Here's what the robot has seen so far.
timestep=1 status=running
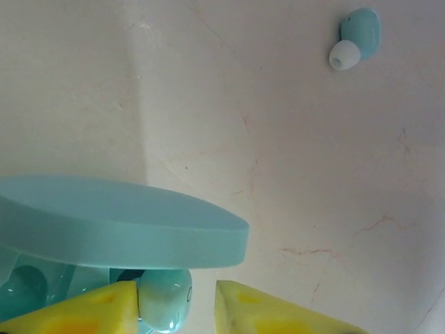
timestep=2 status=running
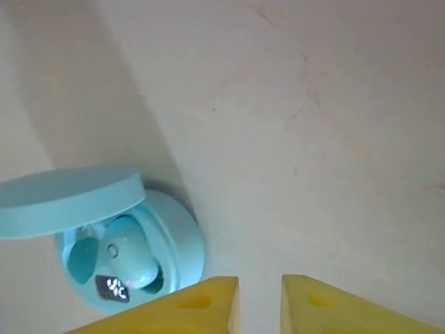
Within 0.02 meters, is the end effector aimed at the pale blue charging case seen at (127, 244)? Nope.
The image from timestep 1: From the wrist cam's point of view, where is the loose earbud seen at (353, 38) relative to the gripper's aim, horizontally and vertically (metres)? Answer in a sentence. Before approaching the loose earbud seen at (353, 38), the arm must first move 0.077 meters right and 0.061 meters up.
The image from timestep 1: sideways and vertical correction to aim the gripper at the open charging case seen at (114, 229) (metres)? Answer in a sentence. The horizontal and vertical correction to target the open charging case seen at (114, 229) is 0.011 meters left and 0.040 meters up.
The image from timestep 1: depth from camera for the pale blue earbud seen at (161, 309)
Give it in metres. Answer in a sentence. Along the camera's viewing axis, the pale blue earbud seen at (161, 309) is 0.084 meters out.
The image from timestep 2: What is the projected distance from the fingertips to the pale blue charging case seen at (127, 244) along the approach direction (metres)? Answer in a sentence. The approach-axis offset between the TCP and the pale blue charging case seen at (127, 244) is 0.040 meters.
